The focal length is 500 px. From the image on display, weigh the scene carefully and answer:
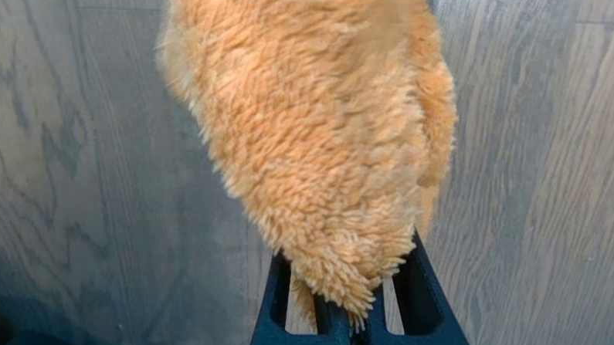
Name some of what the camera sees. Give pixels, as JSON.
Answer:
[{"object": "orange cloth", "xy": [305, 87]}]

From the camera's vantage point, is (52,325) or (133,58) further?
(52,325)

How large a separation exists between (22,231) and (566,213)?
49.5 centimetres

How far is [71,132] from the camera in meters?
0.41

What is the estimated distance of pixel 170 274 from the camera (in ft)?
1.54

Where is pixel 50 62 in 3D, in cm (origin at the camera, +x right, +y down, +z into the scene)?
(-20.3, -8.7, 39.1)

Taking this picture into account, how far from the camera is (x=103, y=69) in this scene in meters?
0.39

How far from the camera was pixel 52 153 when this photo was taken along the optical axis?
42.1 cm

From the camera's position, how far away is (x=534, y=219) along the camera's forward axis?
17.59 inches

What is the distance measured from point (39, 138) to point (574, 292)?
1.676ft

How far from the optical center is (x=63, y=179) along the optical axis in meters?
0.43

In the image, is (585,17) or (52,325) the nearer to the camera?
(585,17)

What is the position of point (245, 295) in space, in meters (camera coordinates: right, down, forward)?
(-0.061, 0.120, 0.480)

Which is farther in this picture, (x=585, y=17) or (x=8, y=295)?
(x=8, y=295)

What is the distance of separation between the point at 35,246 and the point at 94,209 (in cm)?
7.4

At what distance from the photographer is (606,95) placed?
1.318ft

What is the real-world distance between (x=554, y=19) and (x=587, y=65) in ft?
0.16

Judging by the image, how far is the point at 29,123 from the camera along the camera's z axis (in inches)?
16.15
